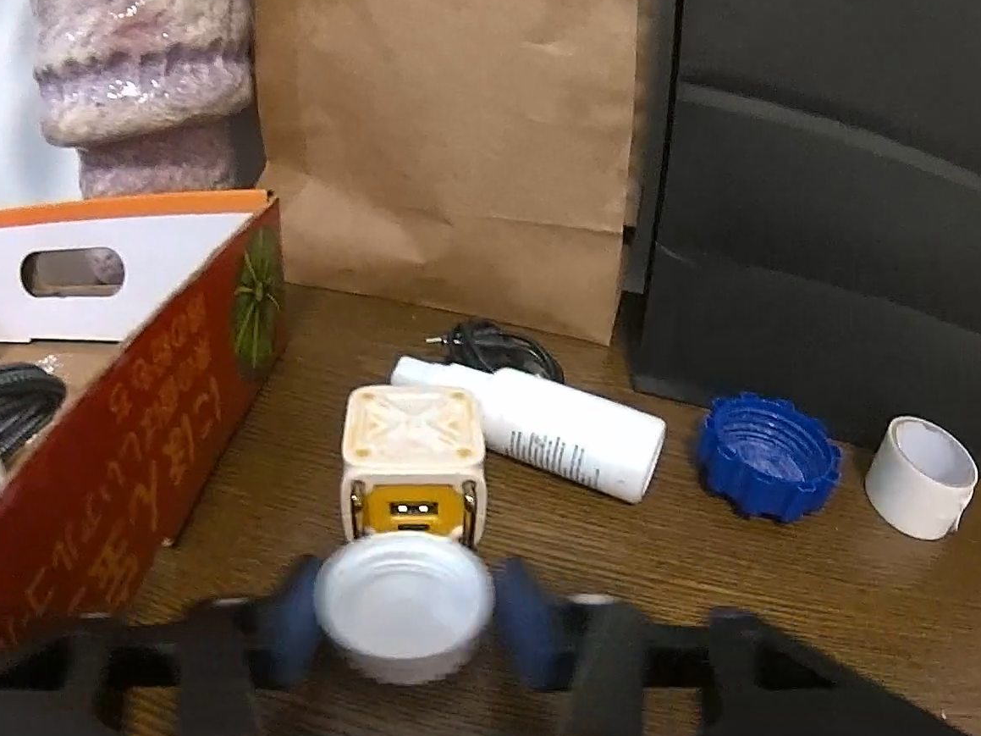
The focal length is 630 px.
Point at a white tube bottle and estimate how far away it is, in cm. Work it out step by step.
Pixel: (565, 440)
Edges: (510, 457), (541, 375)
Span in pixels = √((541 − 510)² + (457 − 375)²) = 88 px
Actual span ≈ 2.9 cm
Distance from the camera = focal length × actual span / span in pixels = 630 × 2.9 / 88 = 20.8 cm
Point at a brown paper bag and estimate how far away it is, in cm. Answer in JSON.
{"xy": [454, 93], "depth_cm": 25.6}
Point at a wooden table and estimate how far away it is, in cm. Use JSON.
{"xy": [793, 598], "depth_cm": 16.4}
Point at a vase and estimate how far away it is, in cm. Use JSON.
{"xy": [140, 51], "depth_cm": 25.2}
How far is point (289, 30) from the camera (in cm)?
28.1
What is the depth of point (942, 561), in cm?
16.9
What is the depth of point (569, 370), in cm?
26.8
